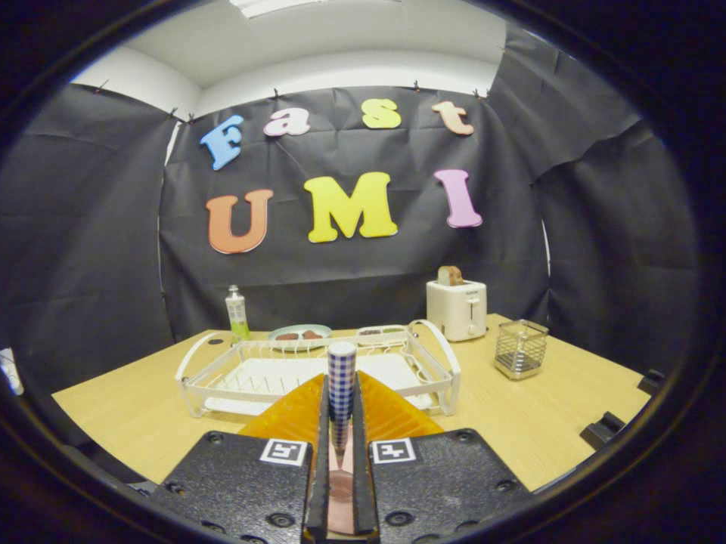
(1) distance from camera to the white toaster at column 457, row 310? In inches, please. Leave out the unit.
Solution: 23.1
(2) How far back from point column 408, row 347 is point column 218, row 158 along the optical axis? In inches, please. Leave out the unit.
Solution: 14.2
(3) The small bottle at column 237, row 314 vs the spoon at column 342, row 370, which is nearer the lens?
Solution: spoon
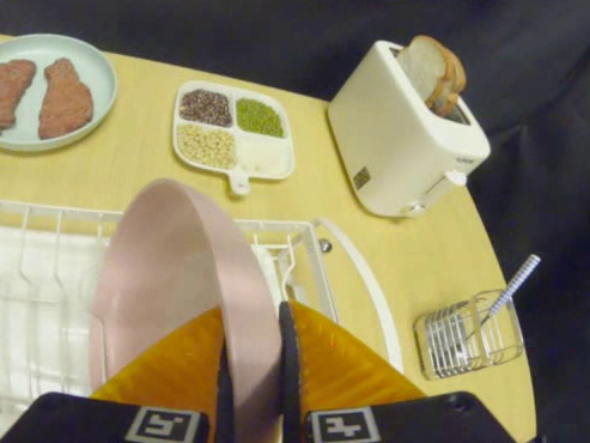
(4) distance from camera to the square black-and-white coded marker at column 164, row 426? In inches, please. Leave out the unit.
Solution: 2.6
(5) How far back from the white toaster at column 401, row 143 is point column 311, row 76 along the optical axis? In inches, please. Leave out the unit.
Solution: 8.8
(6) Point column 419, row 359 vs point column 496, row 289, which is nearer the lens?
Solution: point column 419, row 359
